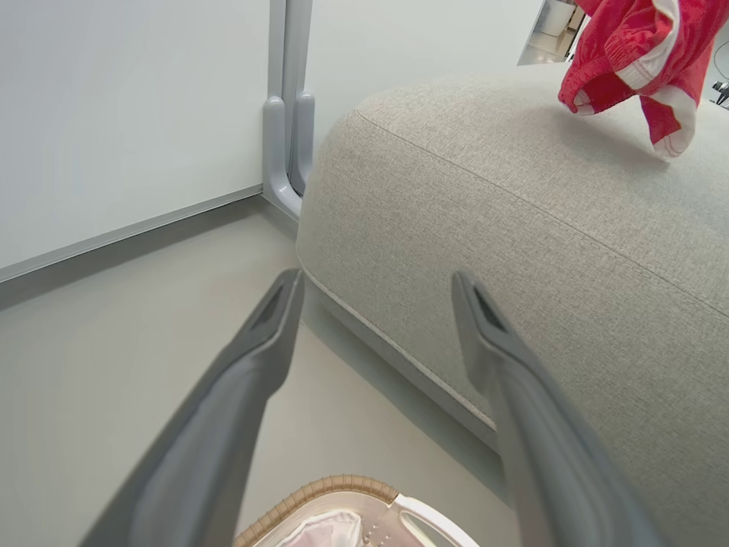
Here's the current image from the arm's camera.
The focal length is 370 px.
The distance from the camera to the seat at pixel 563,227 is 29 cm.
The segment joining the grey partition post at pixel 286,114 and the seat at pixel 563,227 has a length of 52 cm.
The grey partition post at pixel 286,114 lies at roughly 65 cm from the camera.
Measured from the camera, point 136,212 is 54 cm away.
